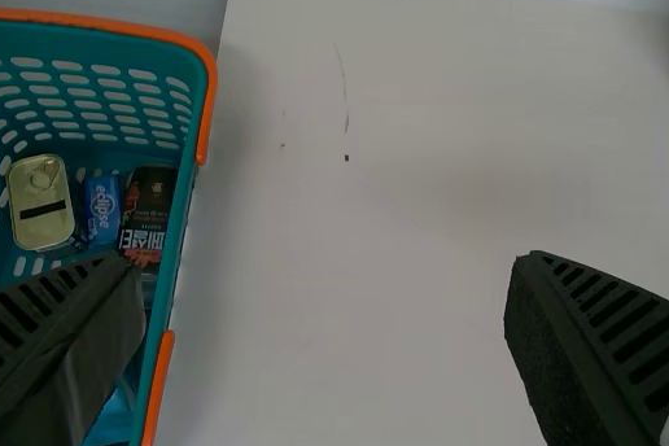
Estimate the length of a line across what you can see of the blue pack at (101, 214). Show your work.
Real size: about 7.4 cm
Edge pixels: (101, 176), (101, 244)
Size in pixels = 244 - 176 = 68 px
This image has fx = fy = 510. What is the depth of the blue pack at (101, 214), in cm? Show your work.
Distance = focal length * real size / size in pixels = 510 * 7.4 / 68 = 55.5 cm
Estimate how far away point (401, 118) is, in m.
0.478
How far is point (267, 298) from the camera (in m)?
0.406
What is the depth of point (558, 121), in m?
0.502
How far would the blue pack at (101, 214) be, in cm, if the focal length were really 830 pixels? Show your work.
Distance = focal length * real size / size in pixels = 830 * 7.4 / 68 = 90.3 cm
